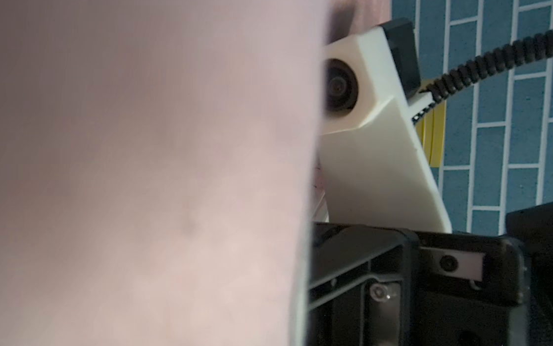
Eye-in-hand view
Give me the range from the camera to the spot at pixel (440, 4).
24.3 in
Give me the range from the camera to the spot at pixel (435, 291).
5.2 in
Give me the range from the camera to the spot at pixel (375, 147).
5.3 in
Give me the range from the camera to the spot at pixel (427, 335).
5.1 in
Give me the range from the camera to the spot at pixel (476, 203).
24.6 in
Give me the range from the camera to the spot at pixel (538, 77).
23.1 in
